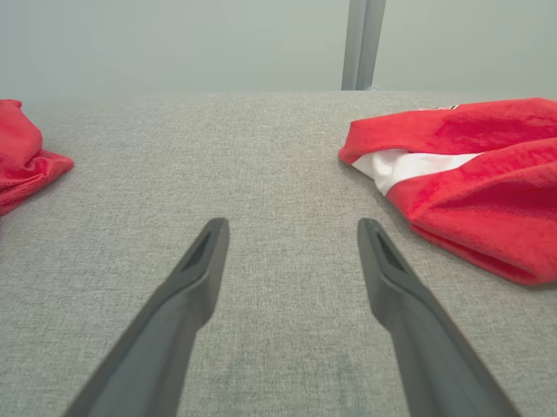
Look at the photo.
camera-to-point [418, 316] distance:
69 millimetres.
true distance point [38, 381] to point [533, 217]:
250 millimetres.
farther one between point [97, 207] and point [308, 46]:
Point [308, 46].
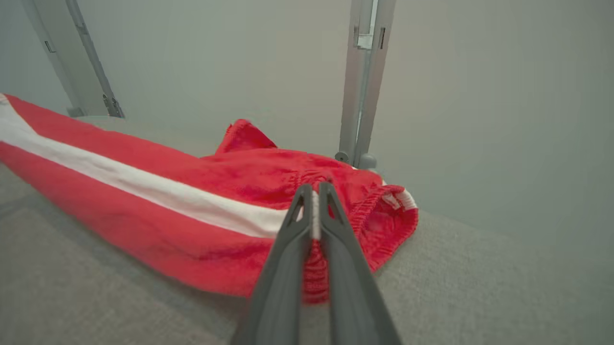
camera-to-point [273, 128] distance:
611 millimetres.
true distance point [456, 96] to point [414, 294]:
362 millimetres.
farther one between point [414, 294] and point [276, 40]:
Point [276, 40].
